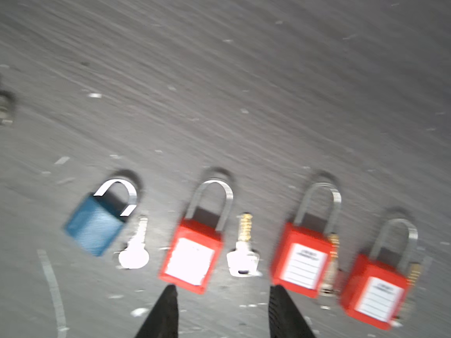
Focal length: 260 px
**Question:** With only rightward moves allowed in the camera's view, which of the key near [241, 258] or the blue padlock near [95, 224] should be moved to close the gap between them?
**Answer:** the blue padlock

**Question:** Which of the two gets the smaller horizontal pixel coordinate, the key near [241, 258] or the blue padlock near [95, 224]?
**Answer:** the blue padlock

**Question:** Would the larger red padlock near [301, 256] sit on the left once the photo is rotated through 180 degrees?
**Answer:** yes

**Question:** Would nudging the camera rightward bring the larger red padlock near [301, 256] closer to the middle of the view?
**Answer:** yes

